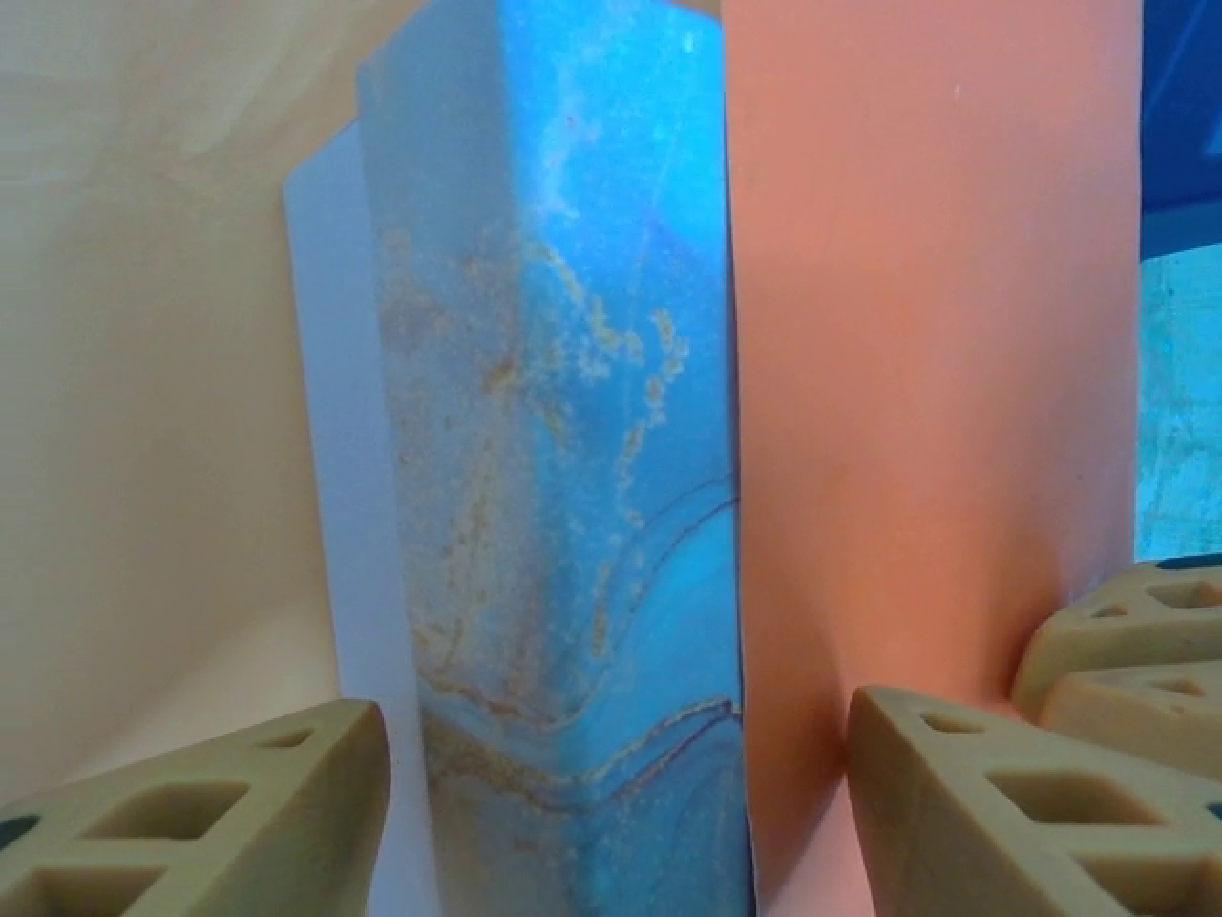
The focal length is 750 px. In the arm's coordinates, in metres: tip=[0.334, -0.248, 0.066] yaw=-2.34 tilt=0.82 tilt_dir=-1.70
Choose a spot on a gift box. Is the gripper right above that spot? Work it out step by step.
Gift box: pixel (556, 478)
Where the gripper would land: (609, 725)
Error right in the image: about -0.024 m
Error up in the image: about 0.033 m
Image right, in the arm's axes = (cos(yaw), sin(yaw)) = (cos(-2.34), sin(-2.34)) = (-0.696, -0.718)
Image up, in the arm's axes = (-sin(yaw), cos(yaw)) = (0.718, -0.696)
Move = error right * image right + error up * image up = -0.024 * (-0.696, -0.718) + 0.033 * (0.718, -0.696) = (0.040, -0.006) m
New position = tip + move = (0.334, -0.248) + (0.040, -0.006) = (0.374, -0.254) m
Length of the move = sqrt(0.040^2 + (-0.006)^2) = 0.040 m
Lined up (within 0.02 m)? 0.040 >= 0.02, so no
